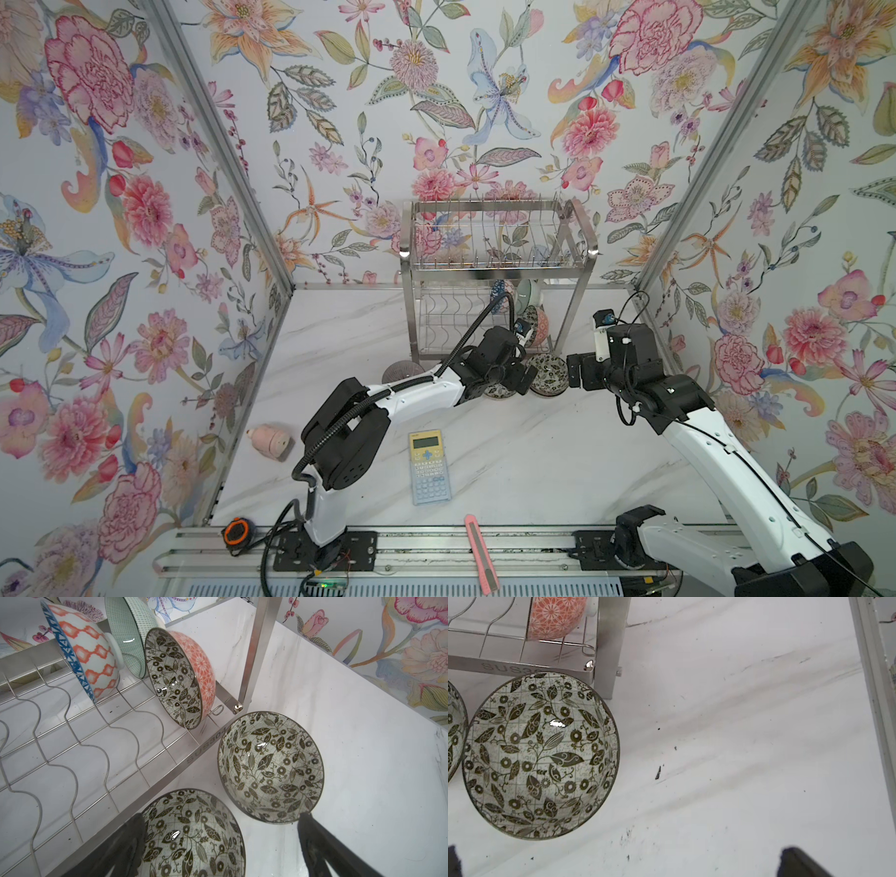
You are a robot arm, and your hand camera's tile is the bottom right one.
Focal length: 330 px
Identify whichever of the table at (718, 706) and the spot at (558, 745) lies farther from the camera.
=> the table at (718, 706)
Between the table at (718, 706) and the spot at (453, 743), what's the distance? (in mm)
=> It comes to 269 millimeters.
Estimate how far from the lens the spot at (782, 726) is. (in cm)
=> Close to 38.0 centimeters.
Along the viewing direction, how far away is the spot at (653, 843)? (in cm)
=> Approximately 32.1 centimeters.
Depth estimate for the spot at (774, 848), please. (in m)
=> 0.349 meters or so.
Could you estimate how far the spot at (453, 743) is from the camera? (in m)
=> 0.279 meters or so.
